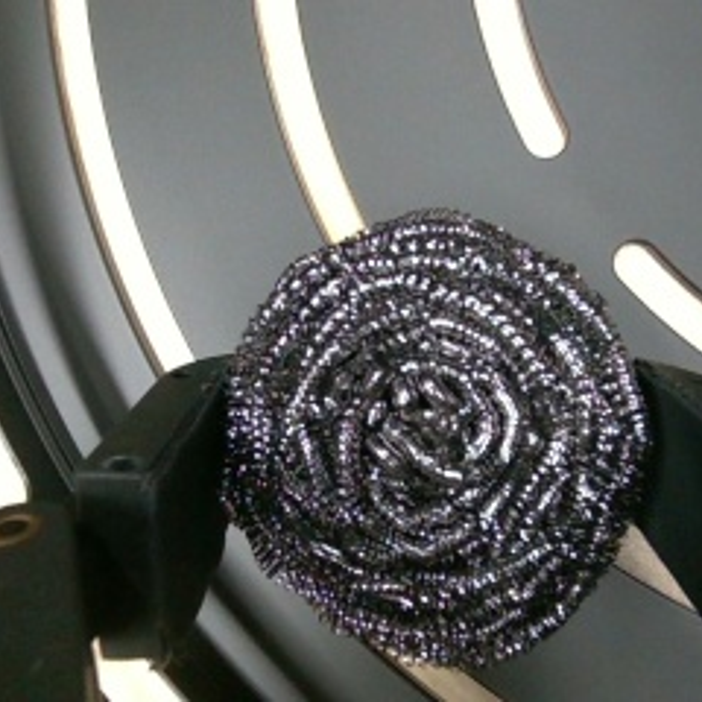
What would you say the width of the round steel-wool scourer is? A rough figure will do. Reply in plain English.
The round steel-wool scourer is approximately 5 centimetres in width.
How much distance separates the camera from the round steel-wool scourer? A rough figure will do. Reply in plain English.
The round steel-wool scourer sits 8 centimetres from the camera.
